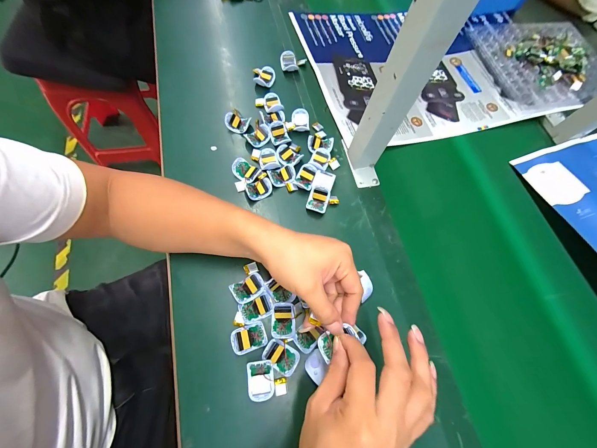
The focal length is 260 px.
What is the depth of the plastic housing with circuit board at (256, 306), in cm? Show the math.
Opposite edges: (236, 317), (270, 299)
True size ≈ 5.0 cm
Apparent size = √((270 − 236)² + (317 − 299)²) = 38 px
Distance from the camera = focal length × true size / apparent size = 260 × 5.0 / 38 = 34.2 cm
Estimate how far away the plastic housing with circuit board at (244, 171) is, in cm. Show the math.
Opposite edges: (232, 164), (256, 178)
True size ≈ 4.4 cm
Apparent size = √((256 − 232)² + (178 − 164)²) = 28 px
Distance from the camera = focal length × true size / apparent size = 260 × 4.4 / 28 = 40.9 cm
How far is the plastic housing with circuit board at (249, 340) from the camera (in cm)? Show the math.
Opposite edges: (230, 344), (266, 333)
True size ≈ 4.6 cm
Apparent size = √((266 − 230)² + (344 − 333)²) = 38 px
Distance from the camera = focal length × true size / apparent size = 260 × 4.6 / 38 = 31.5 cm
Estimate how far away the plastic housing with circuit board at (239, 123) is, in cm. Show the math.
Opposite edges: (224, 116), (248, 128)
True size ≈ 4.5 cm
Apparent size = √((248 − 224)² + (128 − 116)²) = 27 px
Distance from the camera = focal length × true size / apparent size = 260 × 4.5 / 27 = 43.3 cm
